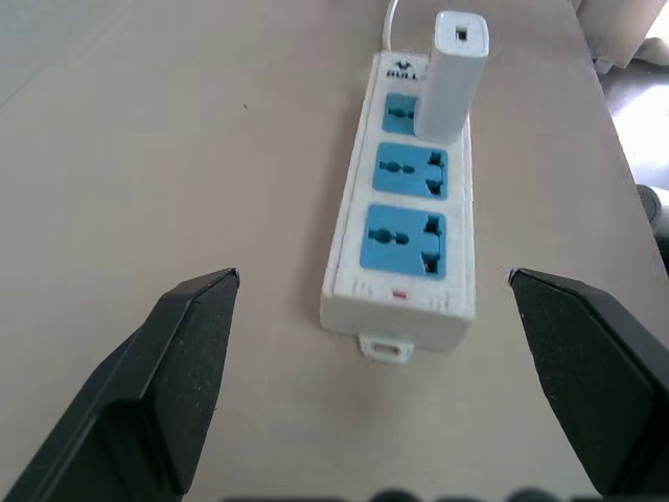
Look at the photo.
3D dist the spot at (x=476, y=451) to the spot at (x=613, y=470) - 3.8 in.
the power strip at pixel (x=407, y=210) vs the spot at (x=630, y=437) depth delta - 4.4 in.
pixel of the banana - Banana not visible.
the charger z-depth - 6.8 in.
